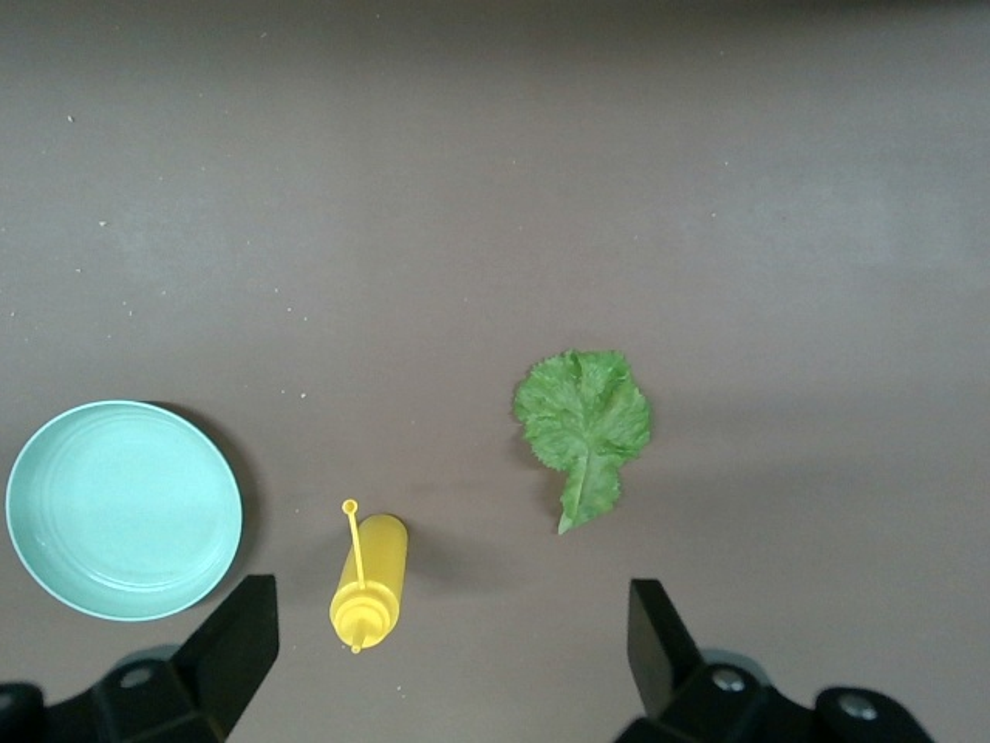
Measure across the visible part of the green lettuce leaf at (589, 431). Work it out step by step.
Physical span ≈ 14.4 cm
Opposite edges: (561, 353), (615, 500)
Span in the image = √((615 - 561)² + (500 - 353)²) = 157 px
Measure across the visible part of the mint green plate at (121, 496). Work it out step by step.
Physical span ≈ 19.7 cm
Opposite edges: (124, 401), (124, 619)
Span in the image = 619 - 401 = 218 px
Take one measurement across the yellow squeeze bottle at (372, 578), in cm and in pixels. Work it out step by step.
Physical span ≈ 4.5 cm
Opposite edges: (343, 575), (403, 582)
Span in the image = √((403 - 343)² + (582 - 575)²) = 60 px
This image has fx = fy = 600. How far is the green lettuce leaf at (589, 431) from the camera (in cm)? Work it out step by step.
Distance from the camera = focal length × physical span / span in the image = 600 × 14.4 / 157 = 55.0 cm
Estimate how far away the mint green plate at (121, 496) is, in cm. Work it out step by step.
Distance from the camera = focal length × physical span / span in the image = 600 × 19.7 / 218 = 54.2 cm
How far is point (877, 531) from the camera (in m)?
0.575
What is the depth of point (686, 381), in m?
0.550
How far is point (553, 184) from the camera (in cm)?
52.3
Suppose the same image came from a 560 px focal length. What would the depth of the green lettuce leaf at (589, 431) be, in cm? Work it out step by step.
Distance from the camera = focal length × physical span / span in the image = 560 × 14.4 / 157 = 51.4 cm
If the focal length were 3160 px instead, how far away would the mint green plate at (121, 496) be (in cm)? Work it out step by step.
Distance from the camera = focal length × physical span / span in the image = 3160 × 19.7 / 218 = 285.6 cm
